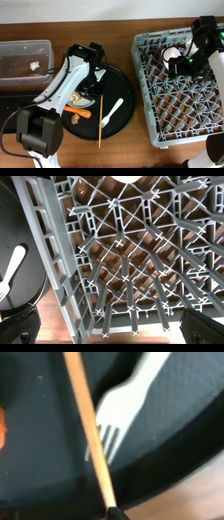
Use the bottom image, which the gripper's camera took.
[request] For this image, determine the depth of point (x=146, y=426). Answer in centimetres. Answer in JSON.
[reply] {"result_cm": 23.4}
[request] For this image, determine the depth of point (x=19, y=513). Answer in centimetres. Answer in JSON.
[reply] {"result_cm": 25.0}
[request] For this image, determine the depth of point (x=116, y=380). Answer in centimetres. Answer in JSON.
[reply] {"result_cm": 20.3}
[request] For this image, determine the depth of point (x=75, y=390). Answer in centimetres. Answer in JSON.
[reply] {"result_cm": 18.0}
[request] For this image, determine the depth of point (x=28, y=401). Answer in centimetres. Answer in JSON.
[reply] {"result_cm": 19.6}
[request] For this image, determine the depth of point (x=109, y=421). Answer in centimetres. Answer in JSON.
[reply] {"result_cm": 21.1}
